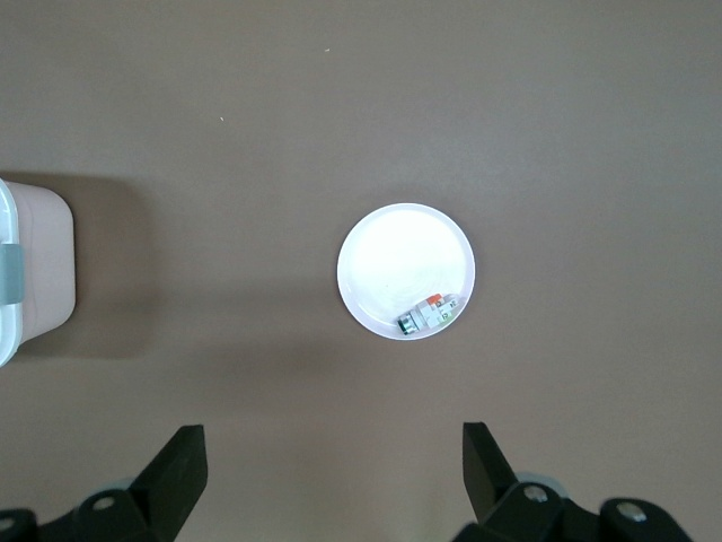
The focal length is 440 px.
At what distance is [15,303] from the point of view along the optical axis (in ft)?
1.54

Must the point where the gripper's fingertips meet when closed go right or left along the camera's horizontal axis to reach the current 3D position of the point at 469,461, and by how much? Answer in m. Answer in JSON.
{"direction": "right", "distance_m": 0.046}

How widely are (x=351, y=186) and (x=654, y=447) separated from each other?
1.869 ft

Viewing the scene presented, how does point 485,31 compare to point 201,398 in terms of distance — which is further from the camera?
point 201,398

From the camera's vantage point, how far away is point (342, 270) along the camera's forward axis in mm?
592

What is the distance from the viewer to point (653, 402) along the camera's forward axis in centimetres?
61.3

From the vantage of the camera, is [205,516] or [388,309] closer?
[388,309]

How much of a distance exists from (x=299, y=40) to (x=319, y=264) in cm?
29.7

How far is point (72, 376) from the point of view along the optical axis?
0.63 meters

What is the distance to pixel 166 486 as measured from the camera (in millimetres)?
119

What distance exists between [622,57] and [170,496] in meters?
0.68

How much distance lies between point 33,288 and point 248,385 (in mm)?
292

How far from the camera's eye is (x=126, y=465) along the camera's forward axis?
646 millimetres

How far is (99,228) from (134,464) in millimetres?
351

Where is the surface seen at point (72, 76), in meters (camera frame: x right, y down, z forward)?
(-0.392, -0.265, 0.583)

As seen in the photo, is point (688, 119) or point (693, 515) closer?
point (688, 119)

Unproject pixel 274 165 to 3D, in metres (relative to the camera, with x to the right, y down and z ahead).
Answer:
(-0.120, -0.145, 0.590)

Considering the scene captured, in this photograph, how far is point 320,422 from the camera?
0.63 metres

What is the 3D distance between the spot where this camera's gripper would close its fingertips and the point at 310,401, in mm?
484

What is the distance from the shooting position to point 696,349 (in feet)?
1.98

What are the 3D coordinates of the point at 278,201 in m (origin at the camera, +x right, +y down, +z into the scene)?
(-0.116, -0.097, 0.595)

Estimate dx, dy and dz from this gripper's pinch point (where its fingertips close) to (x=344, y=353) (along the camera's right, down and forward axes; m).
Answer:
(-0.016, 0.055, 0.454)

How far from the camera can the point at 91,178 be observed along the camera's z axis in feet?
1.96

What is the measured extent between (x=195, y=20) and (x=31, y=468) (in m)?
0.69

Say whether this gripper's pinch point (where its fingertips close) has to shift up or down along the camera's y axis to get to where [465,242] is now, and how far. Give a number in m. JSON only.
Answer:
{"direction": "up", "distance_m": 0.100}
